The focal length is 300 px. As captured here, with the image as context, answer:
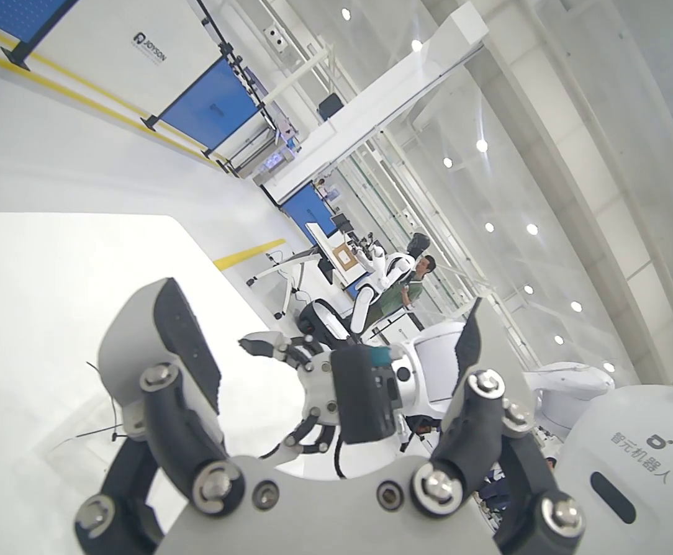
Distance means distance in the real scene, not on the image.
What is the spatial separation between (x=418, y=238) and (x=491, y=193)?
2.909 m

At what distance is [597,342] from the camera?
193.96 inches

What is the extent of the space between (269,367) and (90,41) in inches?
106.20

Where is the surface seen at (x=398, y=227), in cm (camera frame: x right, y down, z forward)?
(123.4, -99.5, 599.4)

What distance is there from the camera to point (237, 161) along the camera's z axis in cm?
461.7

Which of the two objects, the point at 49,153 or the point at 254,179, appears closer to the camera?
the point at 49,153

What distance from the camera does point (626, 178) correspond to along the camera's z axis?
3.250 meters

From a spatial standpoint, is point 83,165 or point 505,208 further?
point 505,208

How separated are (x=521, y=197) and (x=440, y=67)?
2.325 metres

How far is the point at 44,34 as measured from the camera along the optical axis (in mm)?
1564

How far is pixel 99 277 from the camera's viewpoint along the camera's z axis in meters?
0.416

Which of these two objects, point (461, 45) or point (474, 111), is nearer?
point (461, 45)

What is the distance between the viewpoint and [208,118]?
11.240 ft

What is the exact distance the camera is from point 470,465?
0.065 meters

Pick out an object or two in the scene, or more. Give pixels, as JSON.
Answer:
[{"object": "zip ties", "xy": [96, 432]}]

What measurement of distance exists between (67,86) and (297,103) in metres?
3.859

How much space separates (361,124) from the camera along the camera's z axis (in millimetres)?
4250

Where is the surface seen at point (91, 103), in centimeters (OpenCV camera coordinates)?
(-185.9, -132.0, 212.2)
